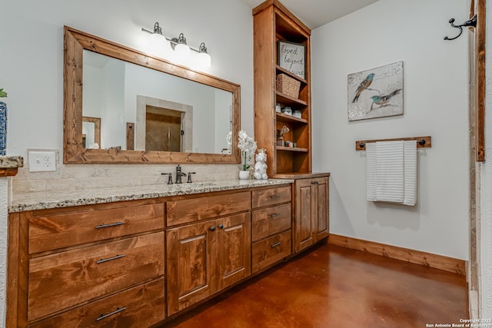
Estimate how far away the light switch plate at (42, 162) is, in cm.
143.6
